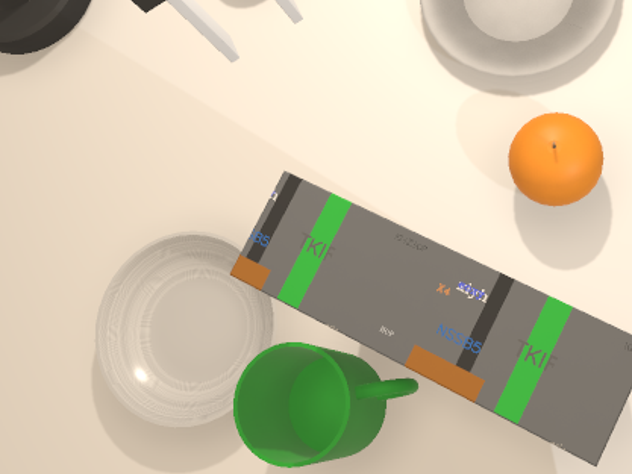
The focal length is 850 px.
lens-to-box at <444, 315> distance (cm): 39
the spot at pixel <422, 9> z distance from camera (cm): 71
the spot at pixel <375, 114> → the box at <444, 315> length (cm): 36
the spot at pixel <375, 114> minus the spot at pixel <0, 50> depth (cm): -11
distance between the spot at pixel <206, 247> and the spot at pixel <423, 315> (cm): 35
